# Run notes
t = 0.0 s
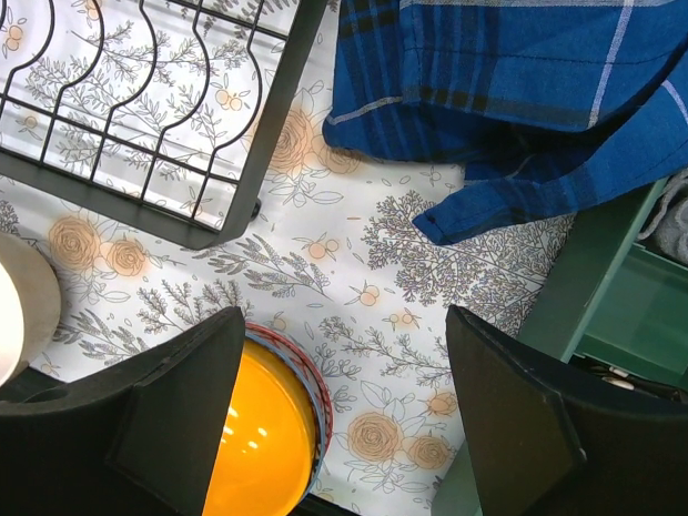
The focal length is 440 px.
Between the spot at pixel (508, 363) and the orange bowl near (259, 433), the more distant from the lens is the orange bowl near (259, 433).
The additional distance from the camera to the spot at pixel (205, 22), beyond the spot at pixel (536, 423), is 20.3 centimeters.
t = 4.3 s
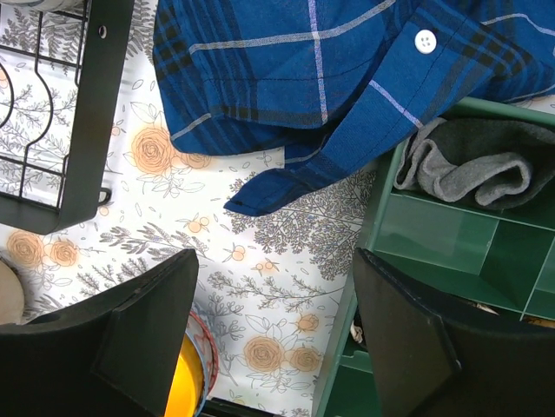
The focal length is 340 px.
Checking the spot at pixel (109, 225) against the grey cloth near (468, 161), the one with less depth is the grey cloth near (468, 161).
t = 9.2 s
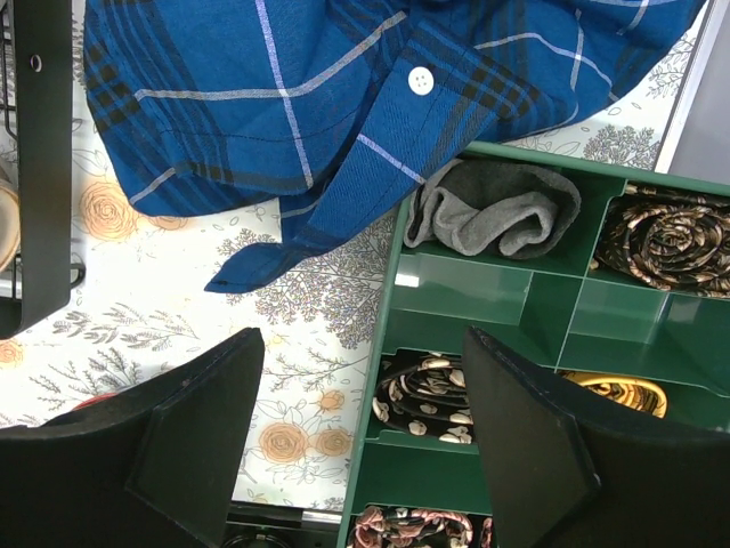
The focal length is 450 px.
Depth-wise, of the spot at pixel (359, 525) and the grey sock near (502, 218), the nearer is the grey sock near (502, 218).
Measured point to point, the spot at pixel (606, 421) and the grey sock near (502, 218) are 18.9 centimeters apart.
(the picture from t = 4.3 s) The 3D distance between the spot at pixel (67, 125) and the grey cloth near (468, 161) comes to 33.4 centimeters.
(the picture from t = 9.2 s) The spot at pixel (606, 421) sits 7.1 centimeters from the camera.
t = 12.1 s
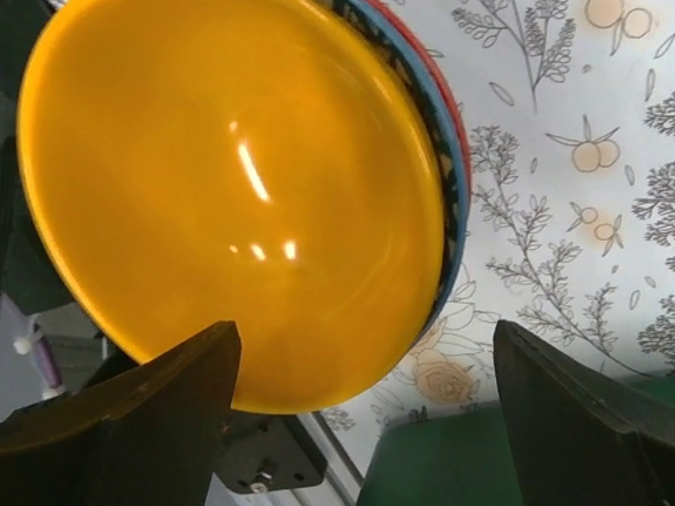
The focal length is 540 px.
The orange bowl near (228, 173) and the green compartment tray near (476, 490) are 15.1 centimeters apart.
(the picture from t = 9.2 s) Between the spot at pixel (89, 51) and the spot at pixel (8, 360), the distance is 25.2 centimeters.
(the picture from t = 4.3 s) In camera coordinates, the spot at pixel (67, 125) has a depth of 30.8 centimeters.
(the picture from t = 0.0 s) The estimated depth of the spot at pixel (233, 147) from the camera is 29.2 centimeters.
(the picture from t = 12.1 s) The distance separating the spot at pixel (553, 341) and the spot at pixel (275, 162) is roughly 14.1 centimeters.
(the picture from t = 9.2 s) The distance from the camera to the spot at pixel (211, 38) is 16.6 centimeters.
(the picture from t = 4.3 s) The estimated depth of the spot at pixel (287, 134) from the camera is 25.5 centimeters.
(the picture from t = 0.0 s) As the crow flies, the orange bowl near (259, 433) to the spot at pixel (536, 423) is 19.9 centimeters.
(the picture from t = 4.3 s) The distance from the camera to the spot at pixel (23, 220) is 27.4 centimeters.
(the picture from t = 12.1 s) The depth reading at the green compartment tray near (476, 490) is 20.7 centimeters.
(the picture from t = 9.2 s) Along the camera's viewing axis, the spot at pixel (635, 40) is 25.6 centimeters out.
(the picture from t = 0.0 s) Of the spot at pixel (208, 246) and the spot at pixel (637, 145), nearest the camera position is the spot at pixel (637, 145).
